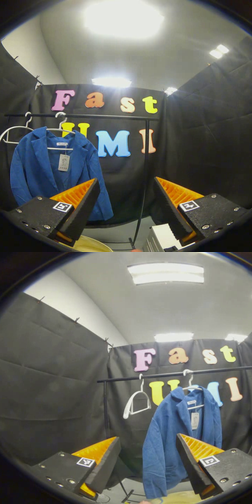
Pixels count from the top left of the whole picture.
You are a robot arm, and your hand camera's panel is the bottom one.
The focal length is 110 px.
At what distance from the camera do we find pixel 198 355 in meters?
1.07

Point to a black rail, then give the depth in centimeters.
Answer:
(178, 373), 49.8 centimeters

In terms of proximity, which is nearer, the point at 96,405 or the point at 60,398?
the point at 60,398

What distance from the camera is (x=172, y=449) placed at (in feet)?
1.09

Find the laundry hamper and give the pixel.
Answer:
(173, 497)

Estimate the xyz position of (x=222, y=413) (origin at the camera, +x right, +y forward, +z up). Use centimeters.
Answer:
(88.8, 70.1, -39.2)

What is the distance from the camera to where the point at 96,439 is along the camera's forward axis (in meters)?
0.99

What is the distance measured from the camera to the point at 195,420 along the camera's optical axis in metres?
0.43

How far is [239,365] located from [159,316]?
81.56 inches

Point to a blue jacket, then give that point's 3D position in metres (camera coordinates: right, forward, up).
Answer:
(172, 437), at (0.164, 0.343, -0.262)

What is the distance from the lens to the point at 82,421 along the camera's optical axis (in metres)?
0.95

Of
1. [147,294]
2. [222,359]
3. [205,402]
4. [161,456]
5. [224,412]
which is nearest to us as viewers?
[161,456]

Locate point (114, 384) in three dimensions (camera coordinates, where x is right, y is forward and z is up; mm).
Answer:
(-149, 1357, -93)

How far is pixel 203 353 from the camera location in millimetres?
1057

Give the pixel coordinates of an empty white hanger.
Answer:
(135,404)

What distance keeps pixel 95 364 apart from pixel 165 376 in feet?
3.27

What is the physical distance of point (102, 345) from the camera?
5.045 feet

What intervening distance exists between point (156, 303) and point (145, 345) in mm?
1312

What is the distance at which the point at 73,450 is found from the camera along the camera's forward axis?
0.71 metres

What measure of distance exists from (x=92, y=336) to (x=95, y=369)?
0.51m

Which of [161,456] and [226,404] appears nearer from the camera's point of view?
[161,456]
